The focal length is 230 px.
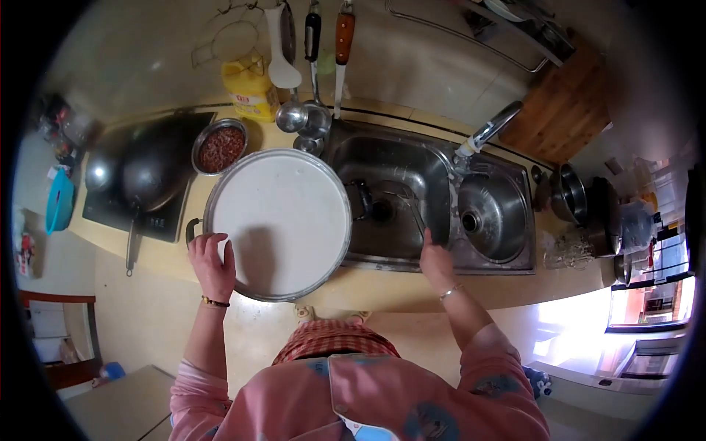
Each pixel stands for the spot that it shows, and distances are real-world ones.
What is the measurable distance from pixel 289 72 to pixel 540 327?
3490 millimetres

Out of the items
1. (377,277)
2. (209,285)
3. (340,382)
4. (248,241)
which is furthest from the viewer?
(377,277)

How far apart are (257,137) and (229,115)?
14.9 centimetres

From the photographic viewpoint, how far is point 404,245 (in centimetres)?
85.9

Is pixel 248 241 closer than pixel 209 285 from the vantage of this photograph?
No

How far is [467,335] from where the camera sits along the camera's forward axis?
34.8 centimetres

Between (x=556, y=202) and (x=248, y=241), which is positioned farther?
(x=556, y=202)

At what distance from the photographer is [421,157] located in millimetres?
729

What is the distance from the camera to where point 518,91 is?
41.9cm

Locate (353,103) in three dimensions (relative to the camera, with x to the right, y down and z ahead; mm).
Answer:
(-11, -350, 605)

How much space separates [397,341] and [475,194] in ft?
3.277

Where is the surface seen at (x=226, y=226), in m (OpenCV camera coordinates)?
(-0.298, 0.011, 0.454)

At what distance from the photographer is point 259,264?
452 mm

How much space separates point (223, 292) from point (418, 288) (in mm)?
459

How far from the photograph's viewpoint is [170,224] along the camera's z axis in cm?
49.2

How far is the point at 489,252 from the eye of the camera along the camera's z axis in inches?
30.54

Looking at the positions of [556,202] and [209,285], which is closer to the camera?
[209,285]

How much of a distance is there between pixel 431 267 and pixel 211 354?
472mm

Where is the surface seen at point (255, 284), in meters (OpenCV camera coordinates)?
(-0.218, 0.133, 0.436)

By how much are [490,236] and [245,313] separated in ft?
4.587

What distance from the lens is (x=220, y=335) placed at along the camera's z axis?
306 millimetres

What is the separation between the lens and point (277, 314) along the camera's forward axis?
3.952 ft

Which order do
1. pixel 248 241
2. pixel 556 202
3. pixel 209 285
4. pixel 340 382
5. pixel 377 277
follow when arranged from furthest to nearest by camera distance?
pixel 556 202
pixel 377 277
pixel 248 241
pixel 209 285
pixel 340 382
